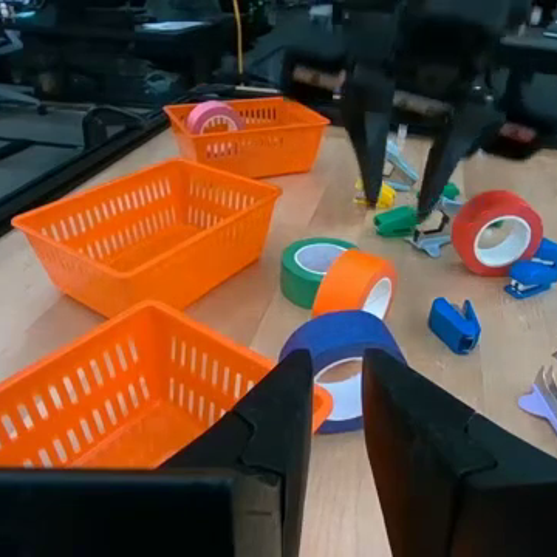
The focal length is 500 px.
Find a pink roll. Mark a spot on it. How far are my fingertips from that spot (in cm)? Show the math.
Where the fingertips would meet: pixel (334, 371), depth ≈ 11.0 cm
Pink roll: pixel (209, 118), depth ≈ 54.0 cm
Ahead = object depth - fingertip depth = 54.0 - 11.0 = 43.0 cm
Right of the fingertips ≈ -9.4 cm
Down from the fingertips ≈ -19.7 cm
Distance = √(ahead² + right² + down²) = √(43.0² + (-9.4)² + (-19.7)²) = 48.2 cm
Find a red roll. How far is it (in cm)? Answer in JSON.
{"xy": [495, 235], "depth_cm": 36.3}
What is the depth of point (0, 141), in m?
3.065
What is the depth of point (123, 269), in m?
0.375
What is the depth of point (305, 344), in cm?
23.5
